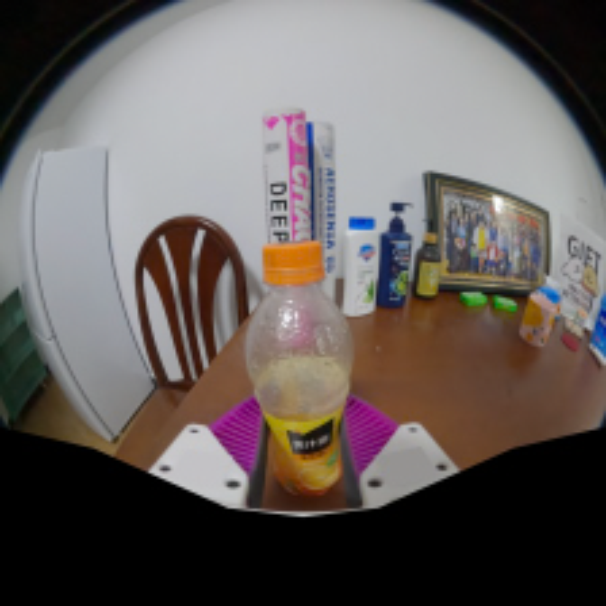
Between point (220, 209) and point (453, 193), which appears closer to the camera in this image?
point (453, 193)

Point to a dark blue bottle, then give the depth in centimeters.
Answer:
(396, 255), 48.2 centimeters

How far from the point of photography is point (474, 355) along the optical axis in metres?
0.339

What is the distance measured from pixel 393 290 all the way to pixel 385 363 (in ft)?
0.700

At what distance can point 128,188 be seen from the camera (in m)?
0.681

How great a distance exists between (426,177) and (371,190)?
17.5cm

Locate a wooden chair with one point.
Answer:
[190, 293]

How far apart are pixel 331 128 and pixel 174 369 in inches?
45.41

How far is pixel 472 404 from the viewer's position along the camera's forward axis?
0.242 metres

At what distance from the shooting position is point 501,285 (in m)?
0.567

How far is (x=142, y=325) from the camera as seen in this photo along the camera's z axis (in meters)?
0.682

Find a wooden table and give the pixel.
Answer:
(461, 366)

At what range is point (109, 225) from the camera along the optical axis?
758mm

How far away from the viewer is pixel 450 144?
0.525 metres

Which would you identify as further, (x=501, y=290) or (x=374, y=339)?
(x=501, y=290)

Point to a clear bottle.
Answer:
[298,366]

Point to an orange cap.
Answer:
(293, 266)

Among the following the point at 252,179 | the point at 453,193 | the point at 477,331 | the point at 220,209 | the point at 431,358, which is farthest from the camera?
the point at 220,209

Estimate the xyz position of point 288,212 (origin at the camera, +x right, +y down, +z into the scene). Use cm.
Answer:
(-2.4, -12.9, 32.5)

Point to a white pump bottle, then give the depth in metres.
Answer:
(361,266), 0.462 metres

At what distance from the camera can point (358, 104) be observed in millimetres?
523

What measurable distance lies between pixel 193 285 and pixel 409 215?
71.7cm

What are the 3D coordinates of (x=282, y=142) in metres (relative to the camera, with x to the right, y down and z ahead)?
(-0.031, -0.226, 0.278)
